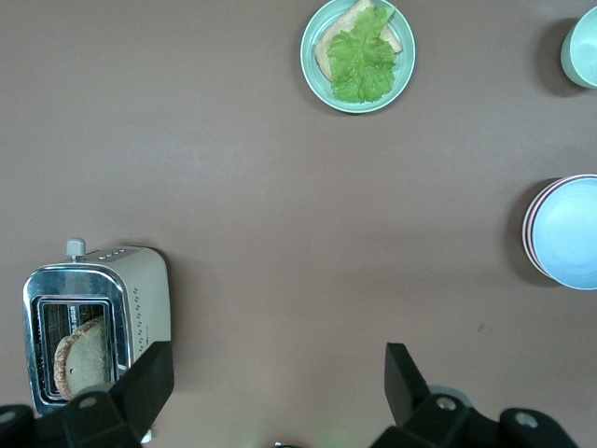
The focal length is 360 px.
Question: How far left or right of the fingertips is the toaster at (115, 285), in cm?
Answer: 25.8cm to the left

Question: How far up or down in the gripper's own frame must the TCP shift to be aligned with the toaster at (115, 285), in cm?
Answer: 5.1cm down

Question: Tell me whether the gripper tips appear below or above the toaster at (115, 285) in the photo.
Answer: below

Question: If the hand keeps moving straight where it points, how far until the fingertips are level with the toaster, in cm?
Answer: 34.9cm

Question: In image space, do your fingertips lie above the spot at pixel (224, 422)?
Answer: yes

